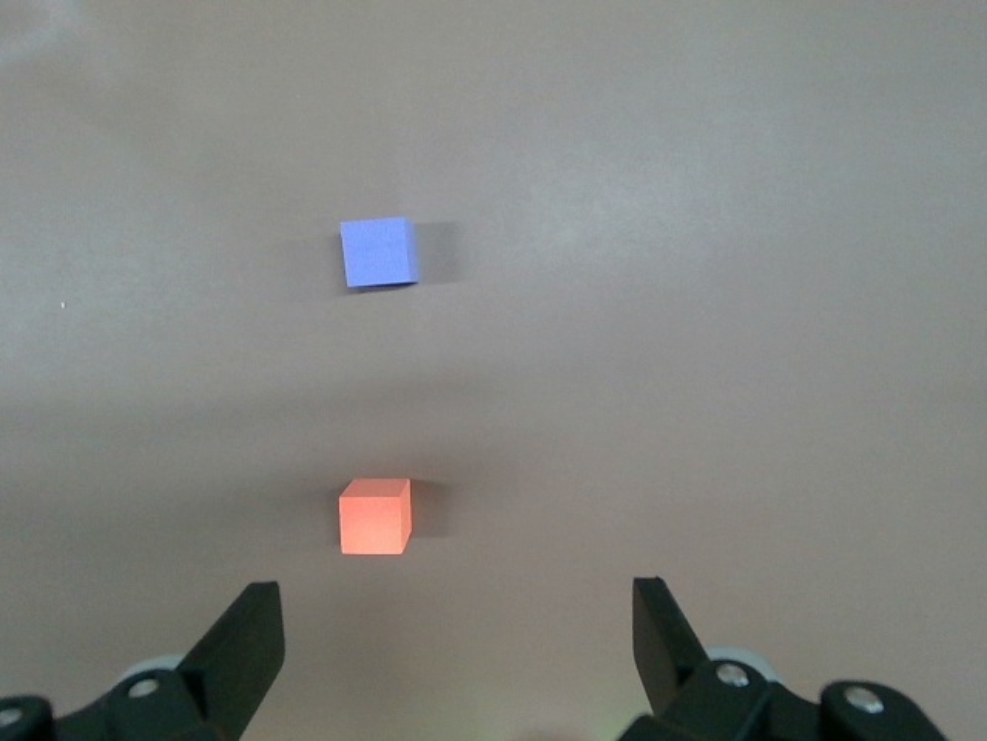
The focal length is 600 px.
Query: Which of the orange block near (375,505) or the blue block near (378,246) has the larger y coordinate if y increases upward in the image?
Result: The blue block.
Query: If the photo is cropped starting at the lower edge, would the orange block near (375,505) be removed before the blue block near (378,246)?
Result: Yes.
